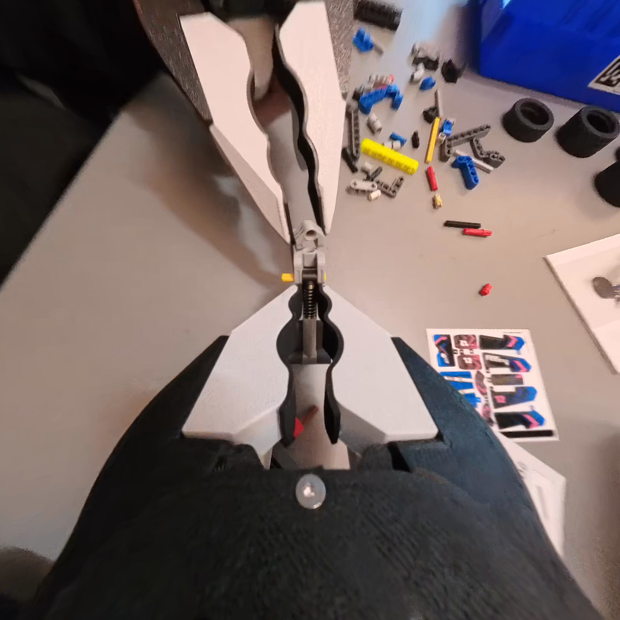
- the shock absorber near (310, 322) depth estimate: 133 mm.
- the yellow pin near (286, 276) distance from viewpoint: 143 mm.
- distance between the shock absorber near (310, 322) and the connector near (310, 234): 48 mm.
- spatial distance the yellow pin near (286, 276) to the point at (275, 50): 108 mm.
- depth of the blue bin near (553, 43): 247 mm.
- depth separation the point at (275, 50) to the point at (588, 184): 132 mm.
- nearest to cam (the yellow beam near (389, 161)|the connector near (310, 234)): The connector.
